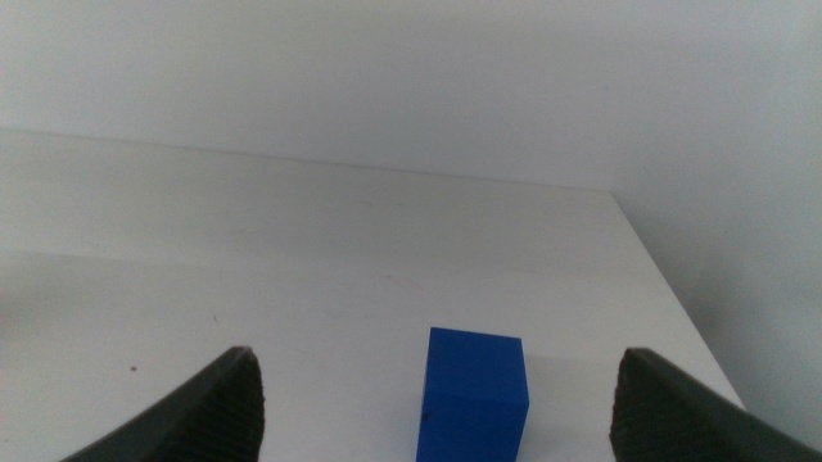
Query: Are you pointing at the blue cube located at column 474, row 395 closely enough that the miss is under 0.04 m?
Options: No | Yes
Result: No
